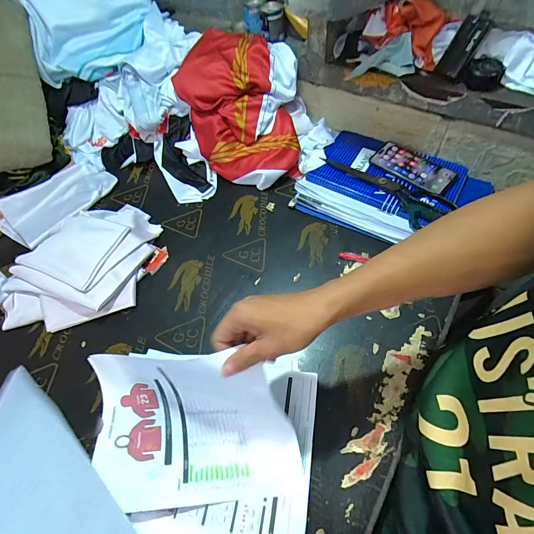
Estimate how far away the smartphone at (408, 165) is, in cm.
67.3
